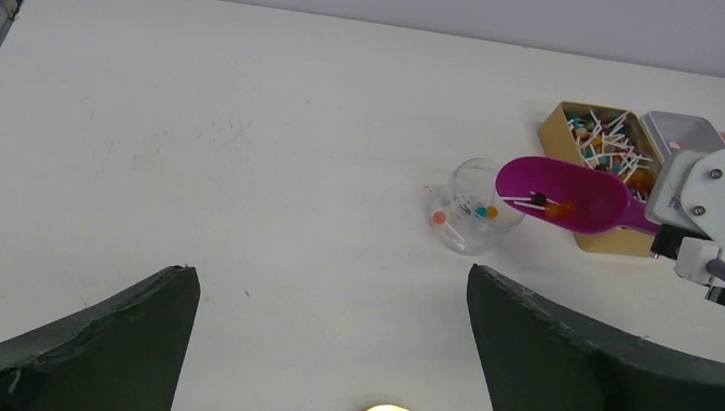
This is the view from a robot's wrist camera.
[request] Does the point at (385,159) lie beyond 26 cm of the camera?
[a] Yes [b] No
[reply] a
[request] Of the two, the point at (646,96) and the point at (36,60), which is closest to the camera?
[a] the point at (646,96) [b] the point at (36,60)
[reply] b
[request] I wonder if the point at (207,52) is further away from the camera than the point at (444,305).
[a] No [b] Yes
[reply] b
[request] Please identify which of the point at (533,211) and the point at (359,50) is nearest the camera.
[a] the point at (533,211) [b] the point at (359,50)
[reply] a
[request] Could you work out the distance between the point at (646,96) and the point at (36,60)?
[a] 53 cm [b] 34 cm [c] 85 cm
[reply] c
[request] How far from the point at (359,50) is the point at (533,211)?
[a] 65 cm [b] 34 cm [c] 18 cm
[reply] b
